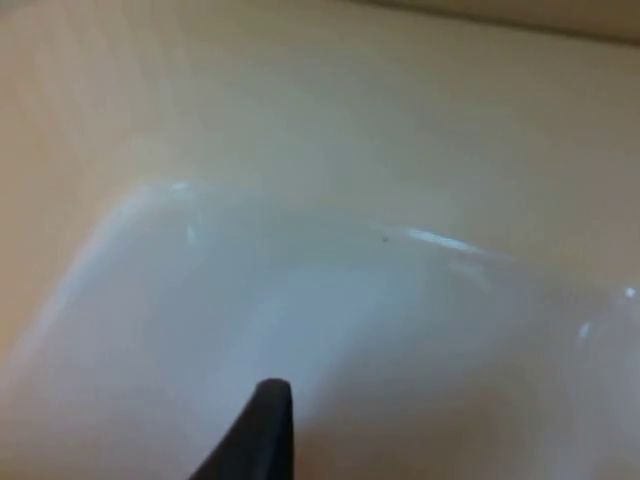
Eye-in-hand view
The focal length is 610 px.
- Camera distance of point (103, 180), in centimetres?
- 31.4 cm.
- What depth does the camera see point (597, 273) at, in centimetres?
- 28.3 cm.
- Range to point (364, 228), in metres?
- 0.314 m.
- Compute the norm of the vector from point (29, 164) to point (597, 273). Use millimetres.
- 260 mm.
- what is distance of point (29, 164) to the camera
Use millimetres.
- 270 mm.
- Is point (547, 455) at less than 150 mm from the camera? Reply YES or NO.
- NO.
